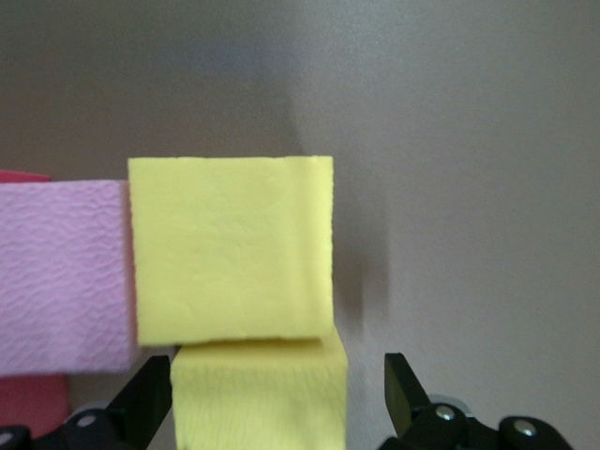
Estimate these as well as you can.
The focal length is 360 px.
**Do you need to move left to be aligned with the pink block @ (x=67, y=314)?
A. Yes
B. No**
A

